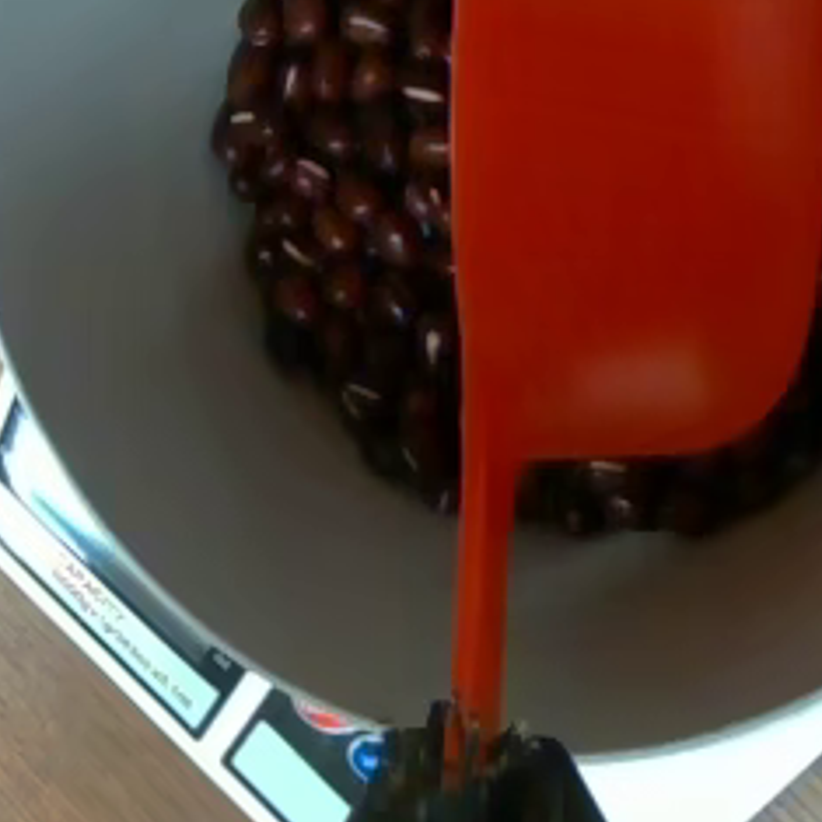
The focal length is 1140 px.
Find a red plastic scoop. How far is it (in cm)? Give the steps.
Position in the image: (641, 26)
Endpoints: (459, 274), (816, 274)
Size in pixels = 816 - 459 = 357 px
Physical size: about 3.1 cm
Depth = focal length * physical size / size in pixels = 1140 * 3.1 / 357 = 9.9 cm
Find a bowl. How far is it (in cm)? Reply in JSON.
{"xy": [683, 638], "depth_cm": 12.0}
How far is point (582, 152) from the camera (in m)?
0.095
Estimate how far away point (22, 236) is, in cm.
13.1
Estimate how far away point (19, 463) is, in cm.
22.3
